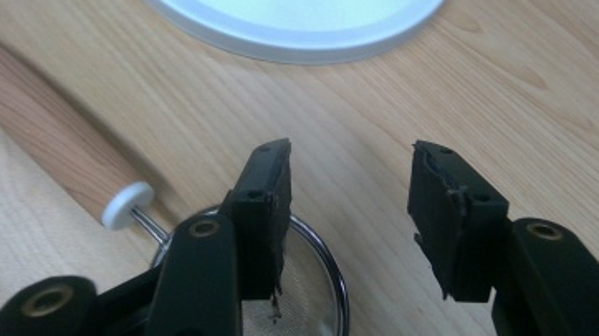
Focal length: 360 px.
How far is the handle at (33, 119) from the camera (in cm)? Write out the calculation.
Actual size ≈ 2.4 cm
Edge pixels: (15, 139), (59, 94)
Size in pixels = √((59 - 15)² + (139 - 94)²) = 63 px
Distance = focal length · actual size / size in pixels = 360 · 2.4 / 63 = 13.7 cm
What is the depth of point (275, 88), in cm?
17.6
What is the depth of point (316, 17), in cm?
18.3
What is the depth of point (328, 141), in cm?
17.0
